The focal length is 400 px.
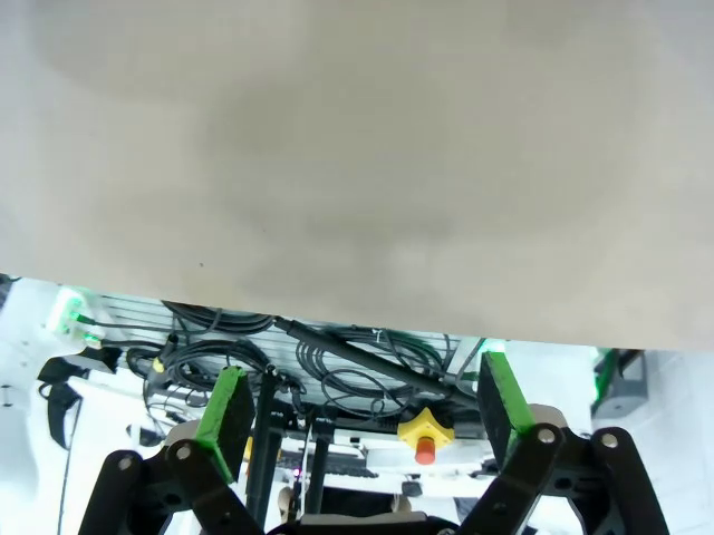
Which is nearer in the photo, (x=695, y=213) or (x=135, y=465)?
(x=135, y=465)

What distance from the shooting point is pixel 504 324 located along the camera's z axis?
272 millimetres

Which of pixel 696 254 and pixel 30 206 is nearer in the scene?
pixel 696 254

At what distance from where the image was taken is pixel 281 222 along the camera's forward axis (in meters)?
0.221

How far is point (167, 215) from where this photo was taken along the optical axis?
0.226 meters

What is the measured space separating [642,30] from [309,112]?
0.487ft

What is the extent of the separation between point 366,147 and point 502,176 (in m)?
0.066

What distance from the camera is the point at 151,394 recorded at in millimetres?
789

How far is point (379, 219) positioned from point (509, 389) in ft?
0.405

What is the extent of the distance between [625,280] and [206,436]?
24.9cm

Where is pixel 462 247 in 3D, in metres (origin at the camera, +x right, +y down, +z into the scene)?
(0.058, -0.016, 0.220)

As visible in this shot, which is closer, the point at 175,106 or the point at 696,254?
the point at 175,106

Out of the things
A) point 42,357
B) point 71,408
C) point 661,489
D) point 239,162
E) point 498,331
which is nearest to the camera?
point 239,162

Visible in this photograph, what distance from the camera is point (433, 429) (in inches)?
27.00

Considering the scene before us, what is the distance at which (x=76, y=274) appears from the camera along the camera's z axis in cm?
29.2

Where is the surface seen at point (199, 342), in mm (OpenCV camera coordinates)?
(-257, 106, 617)

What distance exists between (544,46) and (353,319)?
0.214 m

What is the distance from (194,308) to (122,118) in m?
0.423

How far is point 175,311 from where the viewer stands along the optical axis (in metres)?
0.549

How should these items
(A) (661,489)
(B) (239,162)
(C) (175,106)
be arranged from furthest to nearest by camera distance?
(A) (661,489)
(B) (239,162)
(C) (175,106)

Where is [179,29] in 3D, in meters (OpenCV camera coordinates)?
(-0.076, -0.105, 0.137)

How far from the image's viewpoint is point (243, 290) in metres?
0.275

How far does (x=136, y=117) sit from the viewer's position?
17.3 cm
